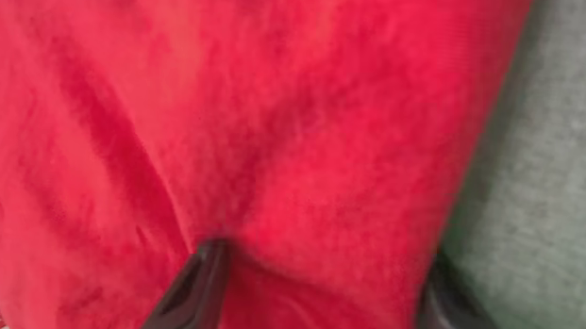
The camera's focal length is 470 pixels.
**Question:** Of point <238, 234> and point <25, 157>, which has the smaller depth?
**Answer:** Of point <238, 234> and point <25, 157>, the camera is closer to point <238, 234>.

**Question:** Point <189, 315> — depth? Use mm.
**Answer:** Seen from the camera, point <189, 315> lies at a depth of 79 mm.

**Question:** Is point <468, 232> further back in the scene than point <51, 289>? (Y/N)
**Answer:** N

